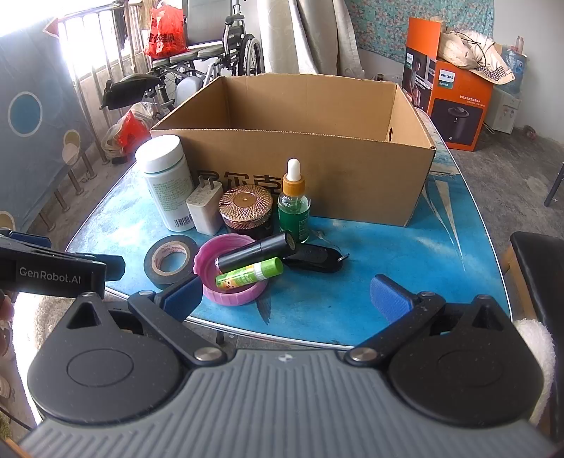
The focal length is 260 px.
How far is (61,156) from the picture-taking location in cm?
100.1

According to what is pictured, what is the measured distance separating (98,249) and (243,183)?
22.1 centimetres

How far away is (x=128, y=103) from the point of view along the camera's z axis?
101.0cm

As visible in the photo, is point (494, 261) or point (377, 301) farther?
point (494, 261)

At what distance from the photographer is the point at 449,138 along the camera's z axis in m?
1.328

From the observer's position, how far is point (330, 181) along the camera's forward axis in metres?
0.279

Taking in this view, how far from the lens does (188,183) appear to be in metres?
0.281

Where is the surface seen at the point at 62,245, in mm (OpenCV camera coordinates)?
(-1059, 144, 918)

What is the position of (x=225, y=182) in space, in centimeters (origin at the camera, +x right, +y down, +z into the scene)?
(-7.2, -3.9, 30.9)

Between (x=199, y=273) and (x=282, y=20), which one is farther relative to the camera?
(x=282, y=20)

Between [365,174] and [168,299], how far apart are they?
0.743ft

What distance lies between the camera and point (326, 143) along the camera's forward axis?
9.65 inches

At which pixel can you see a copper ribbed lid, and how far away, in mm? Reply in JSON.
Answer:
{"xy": [246, 208], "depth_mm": 271}

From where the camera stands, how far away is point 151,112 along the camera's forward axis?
1376mm

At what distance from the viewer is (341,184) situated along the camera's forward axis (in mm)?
278

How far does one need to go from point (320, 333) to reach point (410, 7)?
7.186 feet

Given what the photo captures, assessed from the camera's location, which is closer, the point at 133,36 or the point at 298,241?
the point at 298,241

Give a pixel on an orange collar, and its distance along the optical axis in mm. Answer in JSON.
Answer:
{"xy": [294, 187], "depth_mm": 243}

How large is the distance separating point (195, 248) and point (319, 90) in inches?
12.74
